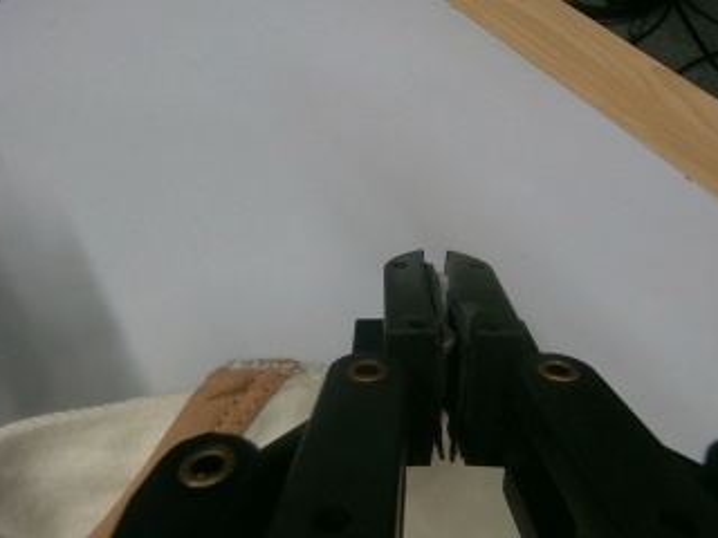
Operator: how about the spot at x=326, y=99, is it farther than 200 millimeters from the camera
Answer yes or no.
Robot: Yes.
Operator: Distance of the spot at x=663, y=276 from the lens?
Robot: Around 225 millimeters.
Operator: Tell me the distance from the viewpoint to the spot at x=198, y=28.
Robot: It's roughly 340 millimeters from the lens.
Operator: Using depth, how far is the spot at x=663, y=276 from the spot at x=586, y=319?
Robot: About 47 millimeters, straight-line.
